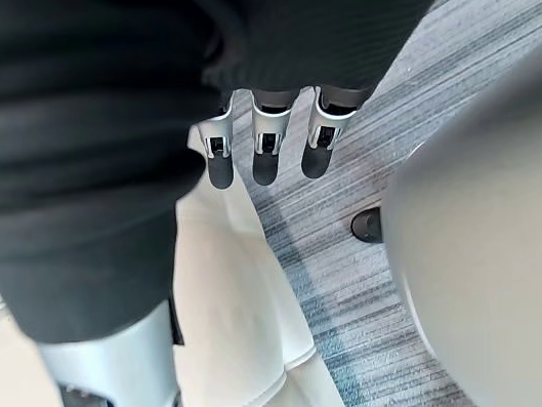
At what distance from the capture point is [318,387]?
1.623 feet

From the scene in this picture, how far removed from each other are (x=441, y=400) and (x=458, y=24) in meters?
0.675

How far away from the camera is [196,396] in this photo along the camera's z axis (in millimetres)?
274

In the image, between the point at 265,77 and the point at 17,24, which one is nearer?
the point at 17,24

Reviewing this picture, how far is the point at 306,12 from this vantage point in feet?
0.203

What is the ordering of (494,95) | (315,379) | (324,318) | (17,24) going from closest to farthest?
(17,24), (494,95), (315,379), (324,318)

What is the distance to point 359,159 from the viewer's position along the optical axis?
0.638 metres

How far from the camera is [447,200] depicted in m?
0.107

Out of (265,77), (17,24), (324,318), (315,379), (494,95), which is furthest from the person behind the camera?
(324,318)

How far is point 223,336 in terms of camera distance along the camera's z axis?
0.324 meters

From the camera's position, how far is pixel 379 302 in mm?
602

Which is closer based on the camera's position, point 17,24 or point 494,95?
point 17,24

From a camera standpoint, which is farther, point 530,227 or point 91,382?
point 530,227

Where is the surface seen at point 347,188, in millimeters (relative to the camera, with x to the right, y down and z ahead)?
(152, -30, 639)

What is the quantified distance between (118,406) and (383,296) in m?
0.603

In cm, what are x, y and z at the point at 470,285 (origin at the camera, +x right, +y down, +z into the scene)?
(4.3, 1.8, 7.2)

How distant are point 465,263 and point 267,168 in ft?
0.413

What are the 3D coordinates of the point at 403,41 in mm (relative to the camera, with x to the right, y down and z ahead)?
(32, -39, 79)

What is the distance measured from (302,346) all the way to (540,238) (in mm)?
515

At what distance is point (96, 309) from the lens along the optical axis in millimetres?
57

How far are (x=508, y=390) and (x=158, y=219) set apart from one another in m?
0.078

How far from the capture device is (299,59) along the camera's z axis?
76 mm

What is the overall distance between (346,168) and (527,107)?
567 mm
